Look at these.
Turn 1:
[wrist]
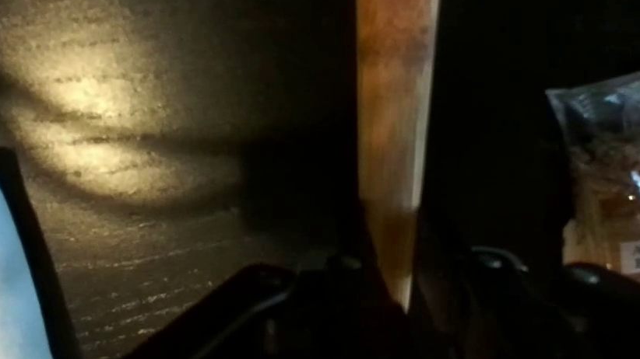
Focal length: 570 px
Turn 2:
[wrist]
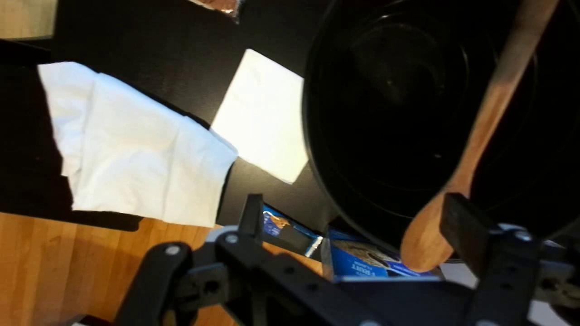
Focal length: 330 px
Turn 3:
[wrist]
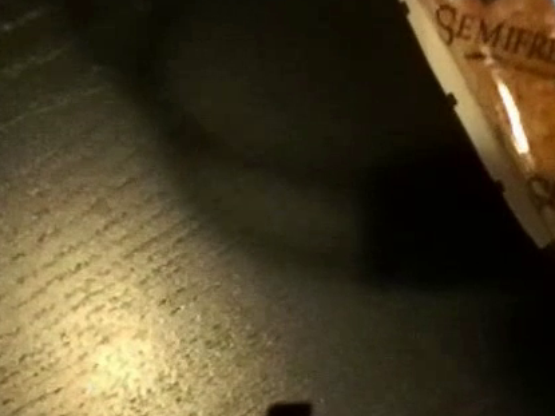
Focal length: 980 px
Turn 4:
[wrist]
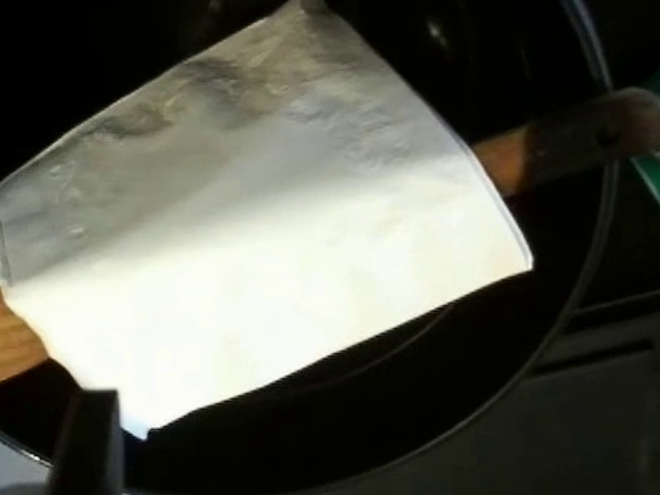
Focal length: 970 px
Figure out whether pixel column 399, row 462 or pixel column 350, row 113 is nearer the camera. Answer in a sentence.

That's pixel column 350, row 113.

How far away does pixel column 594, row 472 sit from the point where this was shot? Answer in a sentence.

It's roughly 80.7cm from the lens.

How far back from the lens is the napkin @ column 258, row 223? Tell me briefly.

32.7cm from the camera.

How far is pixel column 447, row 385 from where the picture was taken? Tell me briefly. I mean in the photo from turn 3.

Estimated at 24.4cm.

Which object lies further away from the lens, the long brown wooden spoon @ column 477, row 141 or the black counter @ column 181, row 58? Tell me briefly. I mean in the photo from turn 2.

the black counter

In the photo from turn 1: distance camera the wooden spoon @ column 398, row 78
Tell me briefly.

Estimated at 13.8cm.

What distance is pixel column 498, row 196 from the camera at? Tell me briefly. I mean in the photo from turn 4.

Close to 33.3cm.

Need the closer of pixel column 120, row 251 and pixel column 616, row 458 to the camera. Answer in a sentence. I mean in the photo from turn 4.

Pixel column 120, row 251 is the nearer one.

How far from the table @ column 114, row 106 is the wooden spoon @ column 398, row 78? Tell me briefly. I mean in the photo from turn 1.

About 7.8cm.

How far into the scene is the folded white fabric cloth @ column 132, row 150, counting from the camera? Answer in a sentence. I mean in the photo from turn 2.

That's 54.9cm.

